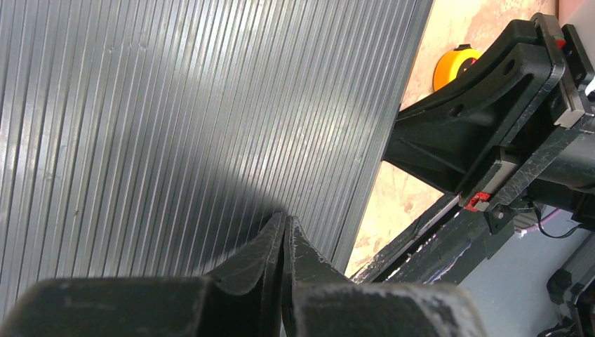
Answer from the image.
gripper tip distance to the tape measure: 25.3 cm
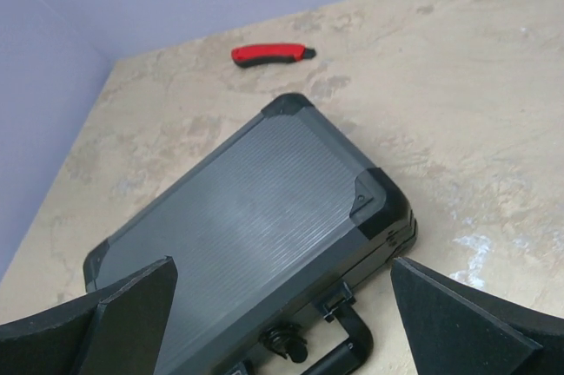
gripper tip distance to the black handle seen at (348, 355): 24.3 cm
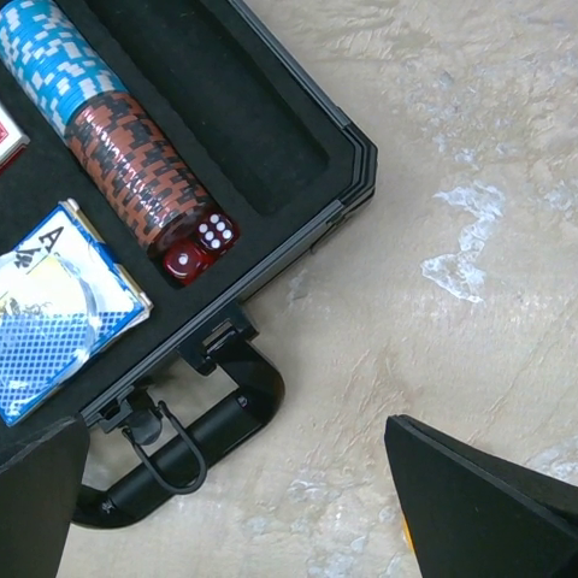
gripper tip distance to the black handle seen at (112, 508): 16.4 cm
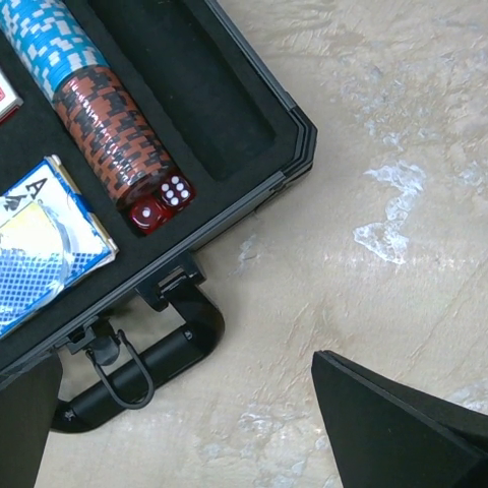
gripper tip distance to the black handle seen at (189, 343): 11.7 cm
